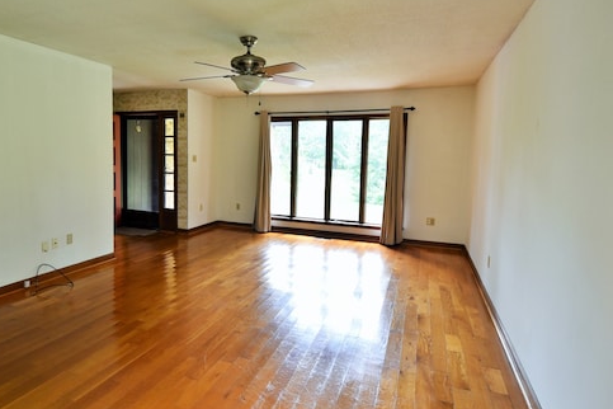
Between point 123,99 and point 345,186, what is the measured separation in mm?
4192

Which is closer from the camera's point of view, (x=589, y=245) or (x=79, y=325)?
(x=589, y=245)

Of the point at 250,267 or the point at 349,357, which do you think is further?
the point at 250,267

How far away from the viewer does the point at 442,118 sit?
19.1 feet

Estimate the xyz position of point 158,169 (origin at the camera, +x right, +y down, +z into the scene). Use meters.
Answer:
(-2.63, -0.62, 6.38)

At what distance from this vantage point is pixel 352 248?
579 cm

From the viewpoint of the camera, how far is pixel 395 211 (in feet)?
19.5

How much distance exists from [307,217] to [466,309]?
3.43 m

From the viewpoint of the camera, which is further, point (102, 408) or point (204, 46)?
point (204, 46)

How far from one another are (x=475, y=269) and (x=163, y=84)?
4999mm

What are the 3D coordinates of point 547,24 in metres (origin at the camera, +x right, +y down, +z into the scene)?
(1.38, -1.05, 2.28)

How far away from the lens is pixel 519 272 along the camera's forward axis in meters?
2.77

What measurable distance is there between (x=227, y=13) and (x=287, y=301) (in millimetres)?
2571

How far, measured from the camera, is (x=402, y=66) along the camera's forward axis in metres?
4.39

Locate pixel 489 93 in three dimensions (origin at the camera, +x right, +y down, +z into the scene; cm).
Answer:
(196, -122, 426)

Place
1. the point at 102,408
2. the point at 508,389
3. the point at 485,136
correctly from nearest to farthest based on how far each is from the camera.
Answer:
the point at 102,408, the point at 508,389, the point at 485,136

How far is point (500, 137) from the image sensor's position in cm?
349

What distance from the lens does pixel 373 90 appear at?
6012 mm

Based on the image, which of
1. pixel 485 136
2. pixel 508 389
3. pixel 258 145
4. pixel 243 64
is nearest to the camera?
pixel 508 389

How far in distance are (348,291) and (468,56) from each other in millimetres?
2707

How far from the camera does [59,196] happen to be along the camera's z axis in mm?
3842

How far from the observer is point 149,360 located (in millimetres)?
2515

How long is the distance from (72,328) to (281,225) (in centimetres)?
425
